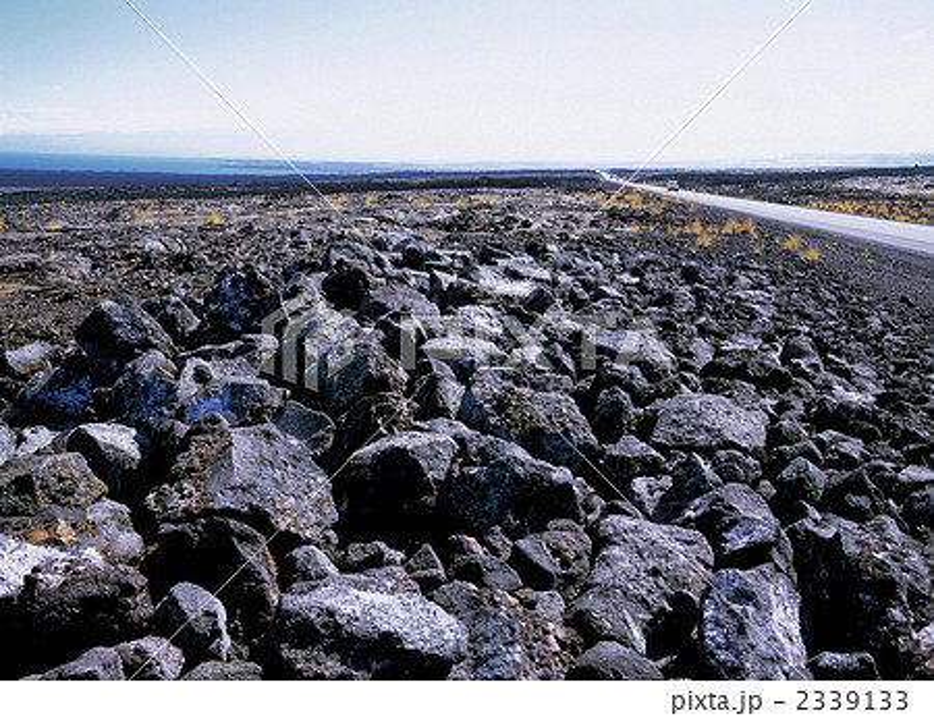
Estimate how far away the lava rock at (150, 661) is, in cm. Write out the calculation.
Endpoints: (119, 658), (184, 658)
Actual size: about 24.6 cm
Apparent size = 184 - 119 = 65 px
Focal length: about 610 px
Depth = focal length * actual size / apparent size = 610 * 24.6 / 65 = 230.9 cm
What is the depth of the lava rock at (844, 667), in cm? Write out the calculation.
Endpoints: (807, 665), (877, 665)
Actual size: about 28.7 cm
Apparent size = 877 - 807 = 70 px
Depth = focal length * actual size / apparent size = 610 * 28.7 / 70 = 250.1 cm
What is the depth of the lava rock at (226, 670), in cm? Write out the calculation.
Endpoints: (180, 677), (262, 677)
Actual size: about 31.3 cm
Apparent size = 262 - 180 = 82 px
Depth = focal length * actual size / apparent size = 610 * 31.3 / 82 = 232.8 cm
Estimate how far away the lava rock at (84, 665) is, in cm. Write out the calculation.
Endpoints: (40, 677), (126, 677)
Actual size: about 31.1 cm
Apparent size = 126 - 40 = 86 px
Depth = focal length * actual size / apparent size = 610 * 31.1 / 86 = 220.6 cm
